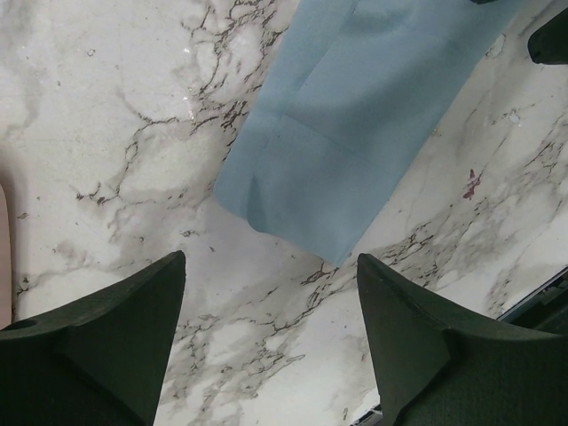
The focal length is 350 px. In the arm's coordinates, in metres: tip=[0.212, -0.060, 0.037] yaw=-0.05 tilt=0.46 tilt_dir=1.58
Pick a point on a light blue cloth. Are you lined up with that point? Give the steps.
Light blue cloth: at (367, 73)
Where the gripper would land: (275, 233)
Offset right in the image ≈ 0.038 m
Offset up in the image ≈ 0.075 m
Image right, in the arm's axes = (cos(yaw), sin(yaw)) = (cos(-0.05), sin(-0.05)) = (0.999, -0.050)
Image up, in the arm's axes = (-sin(yaw), cos(yaw)) = (0.050, 0.999)
Move = offset right * image right + offset up * image up = 0.038 * (0.999, -0.050) + 0.075 * (0.050, 0.999) = (0.042, 0.073) m
New position = tip + move = (0.212, -0.060) + (0.042, 0.073) = (0.254, 0.013) m
Length of the move = sqrt(0.042^2 + 0.073^2) = 0.084 m
Lined up (within 0.02 m)? 0.084 >= 0.02, so no
